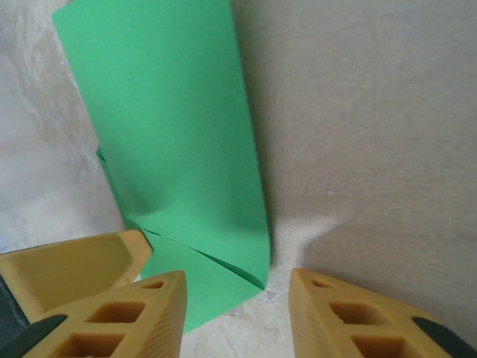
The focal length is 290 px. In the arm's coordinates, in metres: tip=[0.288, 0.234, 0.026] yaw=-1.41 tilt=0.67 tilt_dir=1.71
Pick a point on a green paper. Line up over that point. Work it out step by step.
Green paper: pixel (154, 63)
Spot straight below the gripper: (262, 260)
Gap right in the picture ≈ -0.040 m
Gap up in the picture ≈ 0.063 m
Picture right, in the arm's axes = (cos(yaw), sin(yaw)) = (cos(-1.41), sin(-1.41)) = (0.160, -0.987)
Picture up, in the arm's axes = (-sin(yaw), cos(yaw)) = (0.987, 0.160)
Move = gap right · picture right + gap up · picture up = -0.040 · (0.160, -0.987) + 0.063 · (0.987, 0.160) = (0.056, 0.050) m
New position = tip + move = (0.288, 0.234) + (0.056, 0.050) = (0.344, 0.284) m
Distance to move = √(0.056² + 0.050²) = 0.075 m
Lined up already (within 0.02 m)? 0.075 ≥ 0.02, so no
